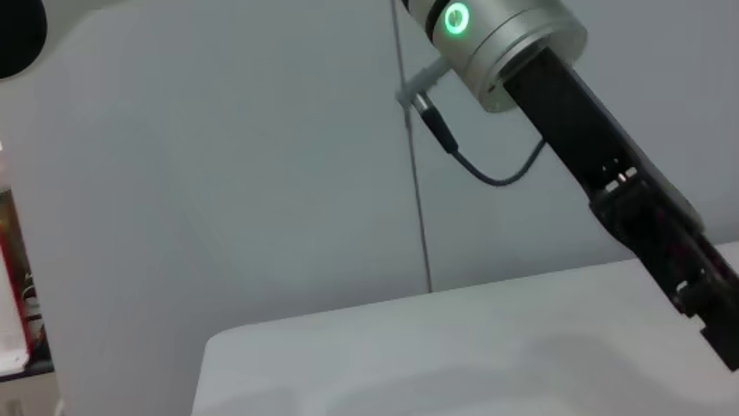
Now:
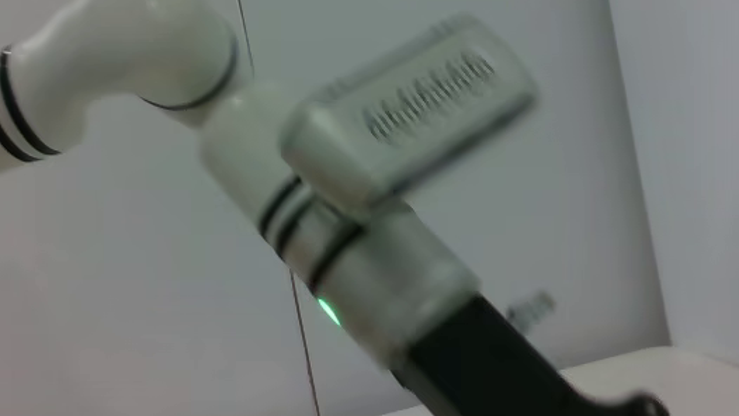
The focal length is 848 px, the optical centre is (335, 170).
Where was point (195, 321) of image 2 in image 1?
[312, 180]
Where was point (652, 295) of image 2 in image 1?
out of view
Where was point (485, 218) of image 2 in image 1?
[618, 92]
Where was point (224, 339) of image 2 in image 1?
[339, 200]
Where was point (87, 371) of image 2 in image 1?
[209, 221]
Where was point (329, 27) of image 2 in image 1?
out of view
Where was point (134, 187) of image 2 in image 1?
[256, 45]
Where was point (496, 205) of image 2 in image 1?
[631, 79]
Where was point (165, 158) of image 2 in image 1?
[287, 16]
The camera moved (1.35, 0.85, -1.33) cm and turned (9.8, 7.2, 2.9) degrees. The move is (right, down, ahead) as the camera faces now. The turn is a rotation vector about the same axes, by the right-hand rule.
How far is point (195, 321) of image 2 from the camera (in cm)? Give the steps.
In image 1: (312, 180)
Lens distortion: small
With the camera's turn undone = (312, 180) rotated by (-9.8, -7.2, -2.9) degrees = (207, 332)
Parallax in x = 207 - 195 = 12 px
Pixels from centre = 207 - 335 = -128 px
Depth = (focal length · move right - pixels from centre · move ahead) / parallax = (848 · 1.35 - (-128) · (-1.33)) / 12 = (1144.8 - 170.24) / 12 = 974.56 / 12 = 81.2 cm
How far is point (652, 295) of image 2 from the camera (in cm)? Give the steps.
In image 1: out of view, so can't triangulate
Depth by eye ≈ 88.4 cm
